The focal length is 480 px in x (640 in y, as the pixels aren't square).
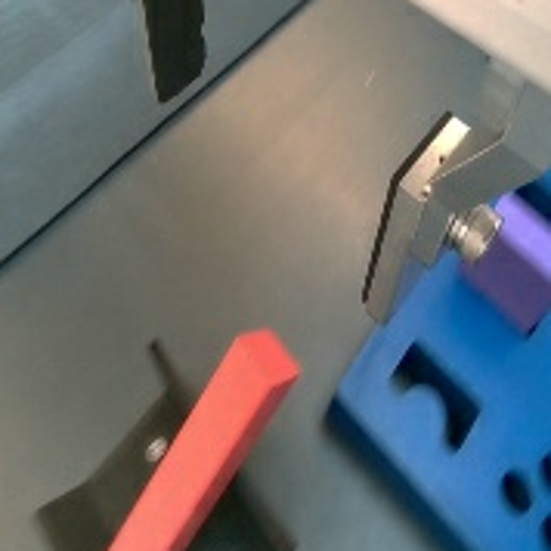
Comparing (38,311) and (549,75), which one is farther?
(38,311)

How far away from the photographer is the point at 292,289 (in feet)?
1.261

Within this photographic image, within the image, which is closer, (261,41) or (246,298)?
(246,298)

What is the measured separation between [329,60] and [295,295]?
190mm

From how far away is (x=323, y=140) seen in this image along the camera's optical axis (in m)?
0.433

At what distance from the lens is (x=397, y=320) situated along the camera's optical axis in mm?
325

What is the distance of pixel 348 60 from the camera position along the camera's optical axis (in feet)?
1.527

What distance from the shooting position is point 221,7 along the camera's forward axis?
1.449ft

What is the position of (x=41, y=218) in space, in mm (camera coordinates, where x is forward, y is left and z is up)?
(385, 192, 35)

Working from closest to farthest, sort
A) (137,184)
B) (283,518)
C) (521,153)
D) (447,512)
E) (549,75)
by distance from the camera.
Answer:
(549,75) → (521,153) → (447,512) → (283,518) → (137,184)

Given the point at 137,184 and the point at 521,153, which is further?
the point at 137,184

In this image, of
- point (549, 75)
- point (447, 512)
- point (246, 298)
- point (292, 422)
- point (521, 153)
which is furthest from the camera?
point (246, 298)

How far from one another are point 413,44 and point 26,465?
43.6cm

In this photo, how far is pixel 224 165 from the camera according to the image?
421mm

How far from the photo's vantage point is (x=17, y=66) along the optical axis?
14.29 inches

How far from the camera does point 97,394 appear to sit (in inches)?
13.74

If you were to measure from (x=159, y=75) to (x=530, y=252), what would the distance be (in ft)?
0.769

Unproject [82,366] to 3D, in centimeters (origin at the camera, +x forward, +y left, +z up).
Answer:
(35.6, 14.5, -5.1)

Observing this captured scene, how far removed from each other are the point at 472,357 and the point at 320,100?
224 millimetres

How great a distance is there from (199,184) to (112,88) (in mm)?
96

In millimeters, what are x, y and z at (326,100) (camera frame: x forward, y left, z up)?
(448, -47, 122)

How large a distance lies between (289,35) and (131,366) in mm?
284

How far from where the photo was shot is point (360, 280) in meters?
0.390
